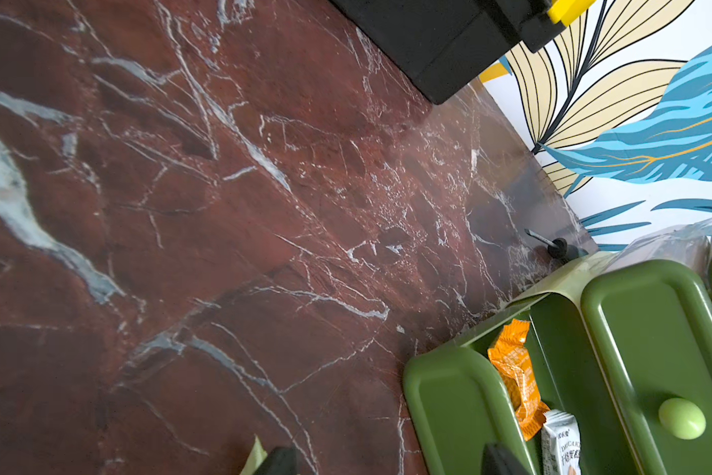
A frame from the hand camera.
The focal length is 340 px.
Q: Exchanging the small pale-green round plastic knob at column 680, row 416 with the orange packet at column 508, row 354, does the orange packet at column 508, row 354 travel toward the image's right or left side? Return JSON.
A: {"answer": "right"}
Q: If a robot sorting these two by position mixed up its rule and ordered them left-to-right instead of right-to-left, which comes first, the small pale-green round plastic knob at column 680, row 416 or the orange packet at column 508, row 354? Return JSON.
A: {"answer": "the orange packet"}
